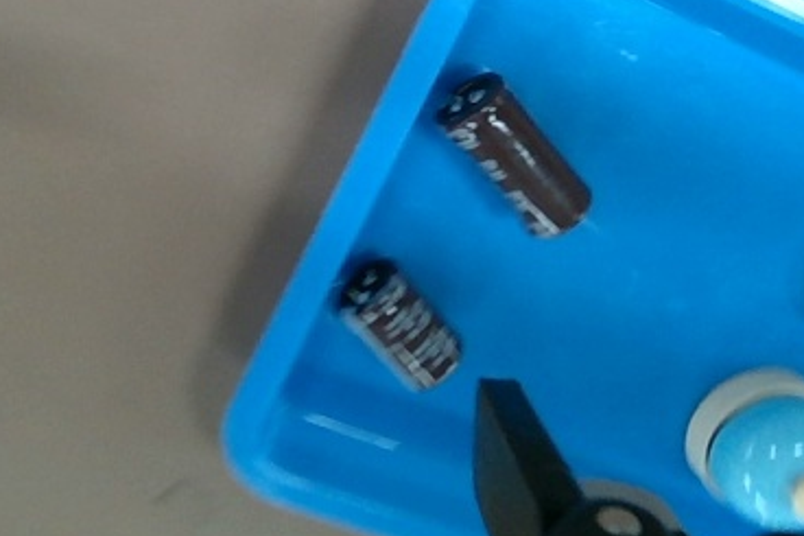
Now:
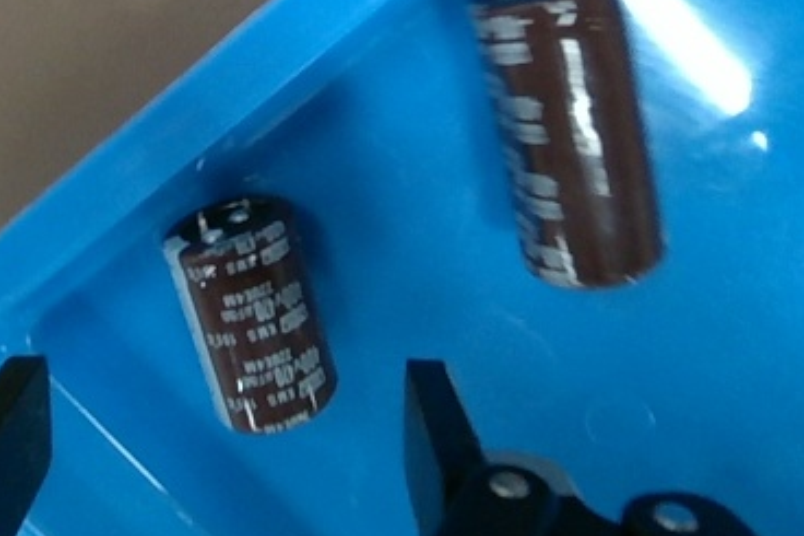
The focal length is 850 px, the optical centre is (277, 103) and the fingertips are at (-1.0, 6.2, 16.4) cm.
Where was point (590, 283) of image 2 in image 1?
[563, 226]
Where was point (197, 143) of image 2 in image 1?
[338, 257]
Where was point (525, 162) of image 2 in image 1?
[502, 188]
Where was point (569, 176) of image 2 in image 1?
[526, 186]
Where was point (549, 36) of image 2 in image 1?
[487, 128]
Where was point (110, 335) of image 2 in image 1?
[326, 376]
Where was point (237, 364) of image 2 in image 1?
[407, 356]
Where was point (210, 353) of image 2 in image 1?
[392, 357]
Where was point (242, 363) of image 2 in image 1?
[411, 354]
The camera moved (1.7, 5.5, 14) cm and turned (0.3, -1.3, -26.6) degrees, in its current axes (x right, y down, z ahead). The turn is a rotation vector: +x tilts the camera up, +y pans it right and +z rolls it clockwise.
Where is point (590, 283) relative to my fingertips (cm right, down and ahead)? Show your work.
Match in image 1: (563, 226)
Lens distortion: small
Corrected for the turn = (563, 226) rotated by (-0.3, 1.3, 26.6) degrees = (497, 352)
Parallax in x = 497 - 590 = -93 px
Pixels from centre = 497 - 277 = 220 px
Depth = (focal length · move right - pixels from centre · move ahead) / parallax = (850 · 1.7 - 220 · 14) / (-93) = (1445 - 3080) / (-93) = -1635 / (-93) = 17.6 cm
Right of the camera = (x - centre x) · depth / focal length = (590 - 277) · 17.6 / 850 = 6.5 cm
Down from the camera = (y - centre y) · depth / focal length = (283 - 103) · 17.6 / 850 = 3.7 cm
Offset = (right, down, depth) - fingertips = (6.5, 3.7, 17.6) - (-1.0, 6.2, 16.4) = (7.5, -2.5, 1.2) cm
If I closed now, would that point be between the fingertips? no
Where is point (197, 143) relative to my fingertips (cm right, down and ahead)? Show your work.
Match in image 1: (338, 257)
Lens distortion: small
Corrected for the turn = (338, 257) rotated by (-0.3, 1.3, 26.6) degrees = (280, 277)
Parallax in y = 277 - 143 = 134 px
Pixels from centre = 277 - 103 = 174 px
Depth = (focal length · move down - pixels from centre · move ahead) / parallax = (850 · 5.5 - 174 · 14) / 134 = (4675 - 2436) / 134 = 2239 / 134 = 16.7 cm
Right of the camera = (x - centre x) · depth / focal length = (197 - 277) · 16.7 / 850 = -1.6 cm
Down from the camera = (y - centre y) · depth / focal length = (143 - 103) · 16.7 / 850 = 0.8 cm
Offset = (right, down, depth) - fingertips = (-1.6, 0.8, 16.7) - (-1.0, 6.2, 16.4) = (-0.6, -5.4, 0.3) cm
If I closed now, would that point be between the fingertips? no
